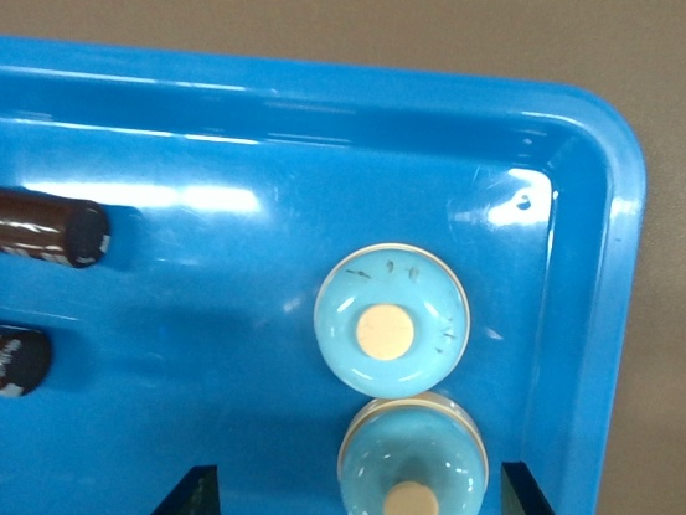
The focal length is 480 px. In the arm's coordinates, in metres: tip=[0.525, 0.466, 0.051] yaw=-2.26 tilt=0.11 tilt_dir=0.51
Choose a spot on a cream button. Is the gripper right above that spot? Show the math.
Cream button: at (412, 485)
Where the gripper would land: (369, 445)
Error right in the picture: about 0.017 m
Error up in the picture: about -0.010 m
Picture right, in the arm's axes = (cos(yaw), sin(yaw)) = (cos(-2.26), sin(-2.26)) = (-0.636, -0.772)
Picture up, in the arm's axes = (-sin(yaw), cos(yaw)) = (0.772, -0.636)
Move = error right * picture right + error up * picture up = 0.017 * (-0.636, -0.772) + (-0.010) * (0.772, -0.636) = (-0.019, -0.007) m
New position = tip + move = (0.525, 0.466) + (-0.019, -0.007) = (0.506, 0.459) m
Length of the move = sqrt((-0.019)^2 + (-0.007)^2) = 0.02025 m
Lined up (within 0.02 m)? 0.02025 >= 0.02, so no
